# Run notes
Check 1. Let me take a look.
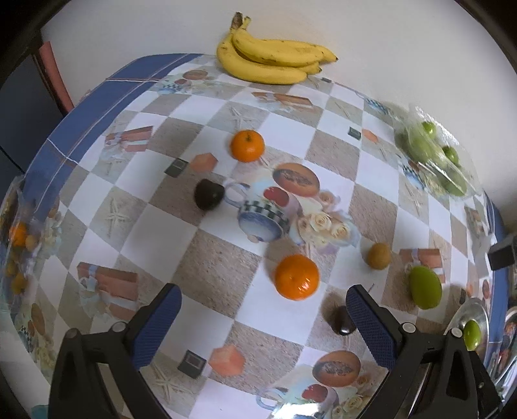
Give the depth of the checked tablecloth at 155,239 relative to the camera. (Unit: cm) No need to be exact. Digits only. 17
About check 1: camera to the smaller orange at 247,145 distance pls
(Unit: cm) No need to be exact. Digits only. 19
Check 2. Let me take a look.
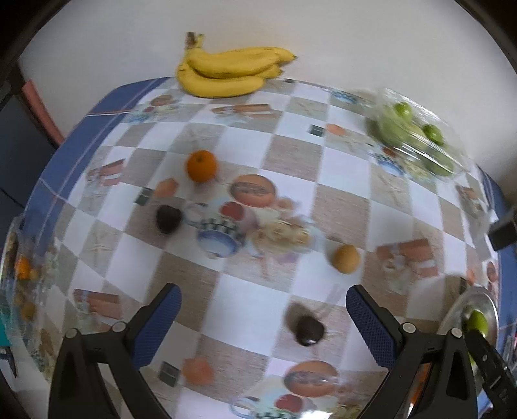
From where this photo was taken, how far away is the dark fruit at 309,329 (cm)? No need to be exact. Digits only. 14
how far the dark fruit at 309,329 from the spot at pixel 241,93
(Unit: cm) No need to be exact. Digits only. 35
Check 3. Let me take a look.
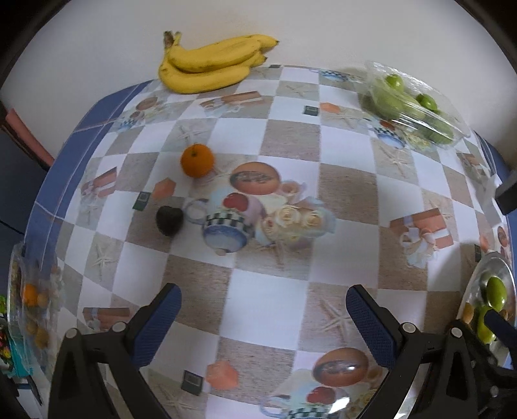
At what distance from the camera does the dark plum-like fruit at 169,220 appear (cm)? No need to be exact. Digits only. 17
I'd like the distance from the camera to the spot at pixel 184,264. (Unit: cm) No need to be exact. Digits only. 17
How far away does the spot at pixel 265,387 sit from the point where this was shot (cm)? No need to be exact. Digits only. 13
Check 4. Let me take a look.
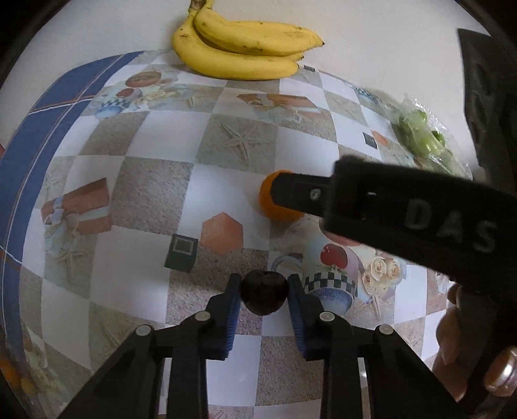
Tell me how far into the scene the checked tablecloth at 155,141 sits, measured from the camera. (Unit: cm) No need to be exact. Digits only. 15
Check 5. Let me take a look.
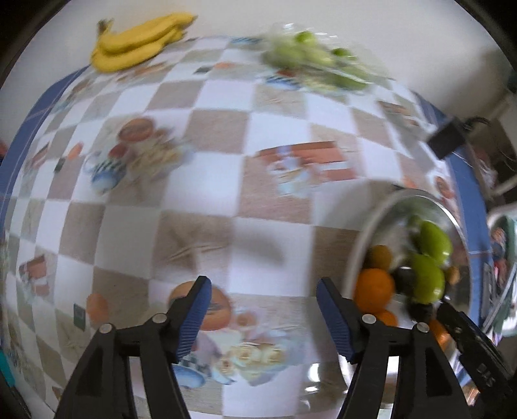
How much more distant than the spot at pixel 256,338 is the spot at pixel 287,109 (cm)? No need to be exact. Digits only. 6
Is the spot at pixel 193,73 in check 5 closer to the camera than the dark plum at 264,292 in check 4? No
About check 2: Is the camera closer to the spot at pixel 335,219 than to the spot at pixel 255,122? Yes
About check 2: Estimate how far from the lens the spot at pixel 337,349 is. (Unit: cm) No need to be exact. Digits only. 15
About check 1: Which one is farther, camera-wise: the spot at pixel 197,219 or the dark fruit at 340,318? spot at pixel 197,219
